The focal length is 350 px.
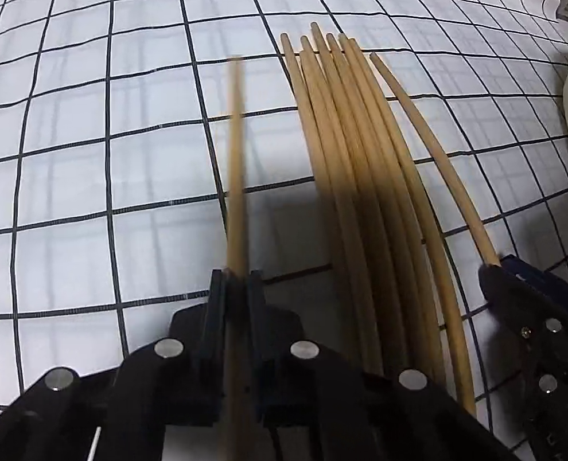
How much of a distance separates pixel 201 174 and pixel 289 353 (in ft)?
0.299

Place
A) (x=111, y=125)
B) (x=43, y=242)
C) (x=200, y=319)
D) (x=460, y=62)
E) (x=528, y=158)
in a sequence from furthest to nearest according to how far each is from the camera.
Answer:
(x=460, y=62), (x=528, y=158), (x=111, y=125), (x=43, y=242), (x=200, y=319)

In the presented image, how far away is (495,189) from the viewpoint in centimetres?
17.1

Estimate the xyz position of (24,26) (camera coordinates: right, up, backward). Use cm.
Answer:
(-17.3, 13.7, -16.0)

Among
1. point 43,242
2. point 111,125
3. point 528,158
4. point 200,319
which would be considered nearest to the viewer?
point 200,319

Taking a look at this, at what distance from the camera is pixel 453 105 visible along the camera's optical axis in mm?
188

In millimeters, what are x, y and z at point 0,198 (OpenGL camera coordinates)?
(-131, 12, -124)

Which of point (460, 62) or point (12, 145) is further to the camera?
point (460, 62)

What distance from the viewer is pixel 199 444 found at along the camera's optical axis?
0.109 meters

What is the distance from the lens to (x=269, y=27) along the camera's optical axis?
0.185m

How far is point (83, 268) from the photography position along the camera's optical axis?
123mm

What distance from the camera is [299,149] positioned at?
0.517 feet

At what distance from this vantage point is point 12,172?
12.9cm

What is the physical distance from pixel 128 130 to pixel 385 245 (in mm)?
127

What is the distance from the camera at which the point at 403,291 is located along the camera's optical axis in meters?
0.140

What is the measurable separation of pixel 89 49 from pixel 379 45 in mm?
179

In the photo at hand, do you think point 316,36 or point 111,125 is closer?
point 111,125

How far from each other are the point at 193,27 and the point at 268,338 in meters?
0.179

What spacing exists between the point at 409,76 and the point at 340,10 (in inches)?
2.71

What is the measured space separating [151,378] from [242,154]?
0.354ft

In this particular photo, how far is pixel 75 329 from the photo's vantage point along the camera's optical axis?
0.114 m

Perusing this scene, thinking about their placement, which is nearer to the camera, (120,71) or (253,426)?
(253,426)

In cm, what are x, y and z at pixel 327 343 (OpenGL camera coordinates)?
(1.8, -4.3, -13.0)
